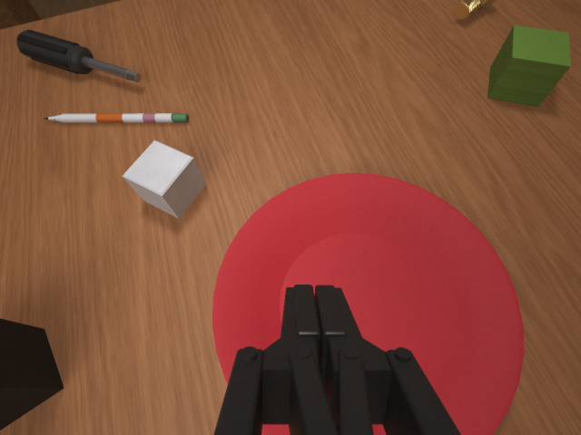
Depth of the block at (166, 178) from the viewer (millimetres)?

About 224 millimetres.

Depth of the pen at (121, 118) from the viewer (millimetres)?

About 290 millimetres.

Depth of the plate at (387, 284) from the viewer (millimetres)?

About 215 millimetres.

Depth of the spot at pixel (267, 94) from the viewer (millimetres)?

About 304 millimetres.

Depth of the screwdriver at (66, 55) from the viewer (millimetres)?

About 308 millimetres.

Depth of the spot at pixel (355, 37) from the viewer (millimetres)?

About 334 millimetres.

